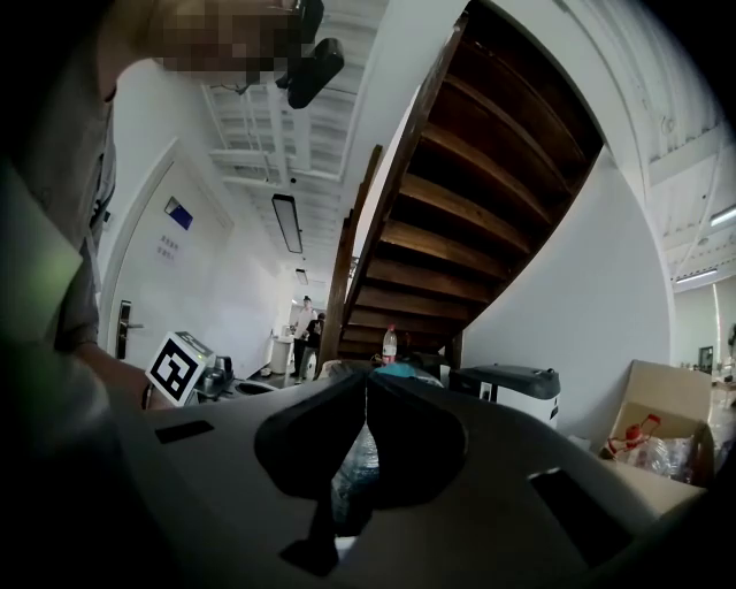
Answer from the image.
Estimate the distance that separates the surface at (370, 131) and the surface at (392, 304). Use meters. -> 1.21 metres
Along the camera's depth axis, how much farther is the surface at (432, 304) than the surface at (467, 249)? Use meters. -> 0.38 metres
In terms of depth, which comes first from the camera: the surface at (443, 364) or the surface at (370, 131)? -> the surface at (370, 131)
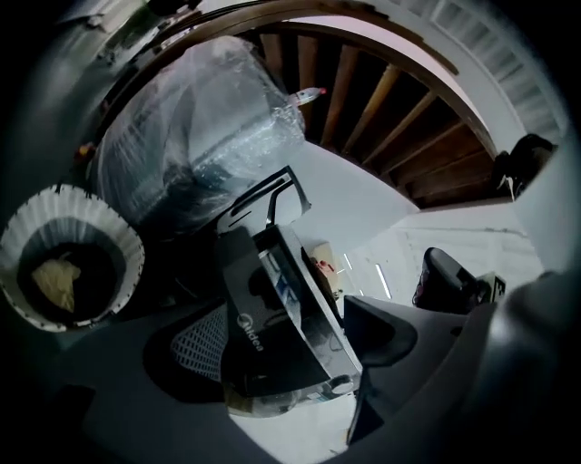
Estimate the distance that separates the surface at (328, 239) and the surface at (328, 169). Use meters. -> 0.88 metres
In terms of depth, which comes first from the camera: the surface at (191, 176) or the surface at (328, 169)? -> the surface at (191, 176)
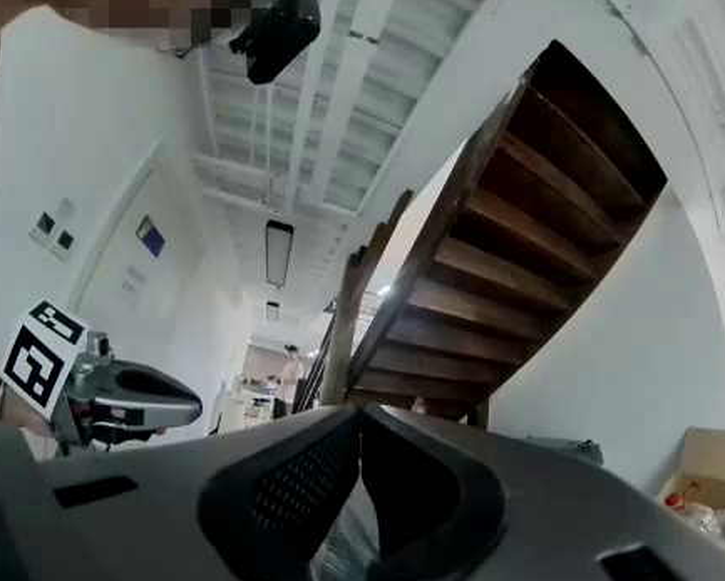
Estimate the distance that separates the surface at (367, 344) and the surface at (253, 151). Use meters. -> 1.44 metres
In terms of depth, which comes first from the camera: the surface at (586, 323) or the surface at (484, 394)? -> the surface at (586, 323)
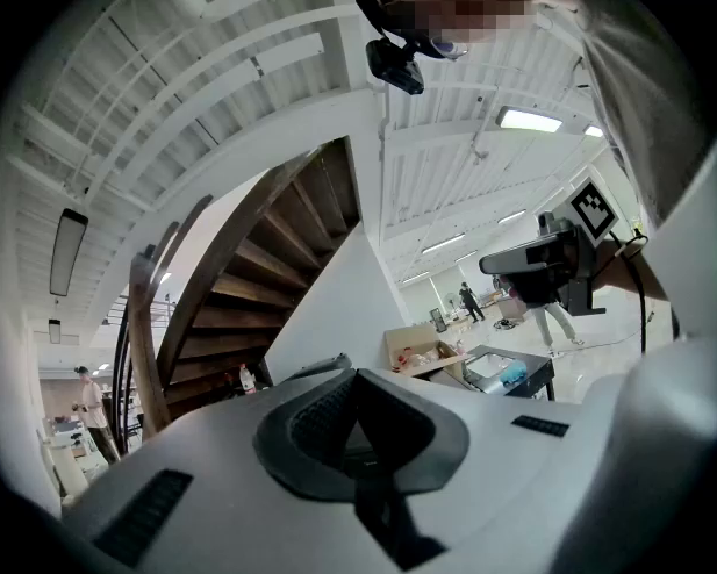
Estimate the distance that separates the surface at (422, 196) and the surface at (243, 361). Use meters. -> 3.08 metres
In terms of depth, which comes first from the camera: the surface at (313, 360) or the surface at (475, 194)? -> the surface at (313, 360)
